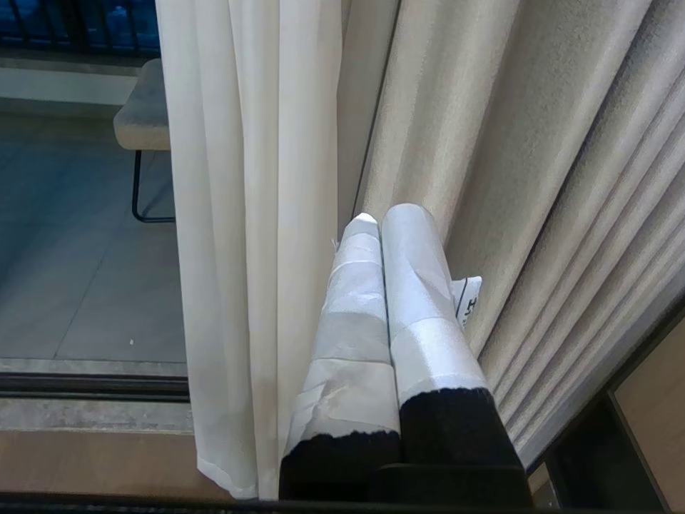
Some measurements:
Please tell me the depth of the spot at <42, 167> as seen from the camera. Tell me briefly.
Roughly 1.808 m.
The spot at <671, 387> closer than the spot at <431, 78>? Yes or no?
no
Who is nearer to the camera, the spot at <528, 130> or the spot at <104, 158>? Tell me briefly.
Should be the spot at <528, 130>.
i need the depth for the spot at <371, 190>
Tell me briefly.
About 0.469 m from the camera.
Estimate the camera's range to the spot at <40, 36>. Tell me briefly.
The spot at <40, 36> sits about 2.071 m away.
